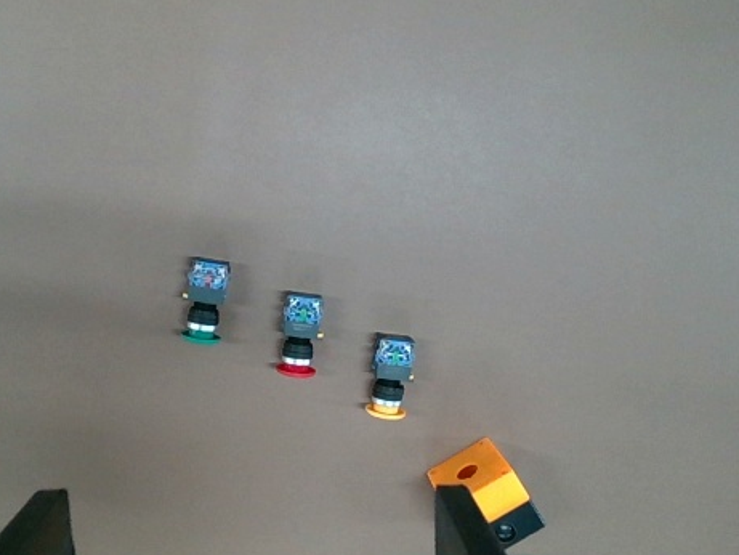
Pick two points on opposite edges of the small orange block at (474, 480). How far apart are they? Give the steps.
Physical span ≈ 7.0 cm
Edge pixels: (458, 455), (497, 517)
Span in pixels = √((497 - 458)² + (517 - 455)²) = 73 px
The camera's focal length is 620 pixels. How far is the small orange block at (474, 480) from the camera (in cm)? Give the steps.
Depth = focal length · physical span / span in pixels = 620 · 7.0 / 73 = 59.5 cm
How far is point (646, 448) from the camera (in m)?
0.623
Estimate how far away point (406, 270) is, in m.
0.594
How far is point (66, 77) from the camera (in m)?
0.564
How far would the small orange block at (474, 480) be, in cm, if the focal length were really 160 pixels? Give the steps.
Depth = focal length · physical span / span in pixels = 160 · 7.0 / 73 = 15.3 cm
